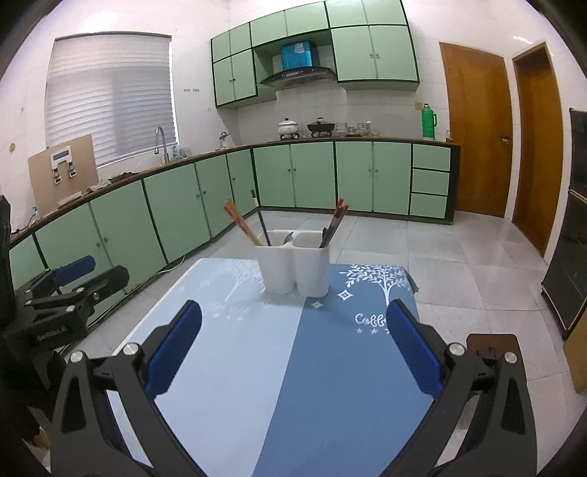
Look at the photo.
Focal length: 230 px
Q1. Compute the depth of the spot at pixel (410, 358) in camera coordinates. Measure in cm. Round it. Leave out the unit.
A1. 8

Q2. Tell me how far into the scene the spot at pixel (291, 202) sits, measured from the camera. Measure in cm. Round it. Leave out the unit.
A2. 245

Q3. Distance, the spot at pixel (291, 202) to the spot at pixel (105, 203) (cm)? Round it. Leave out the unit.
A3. 184

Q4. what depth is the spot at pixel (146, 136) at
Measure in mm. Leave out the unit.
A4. 1647

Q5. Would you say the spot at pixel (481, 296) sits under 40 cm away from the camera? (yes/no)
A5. no

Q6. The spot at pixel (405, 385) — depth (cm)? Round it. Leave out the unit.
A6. 25

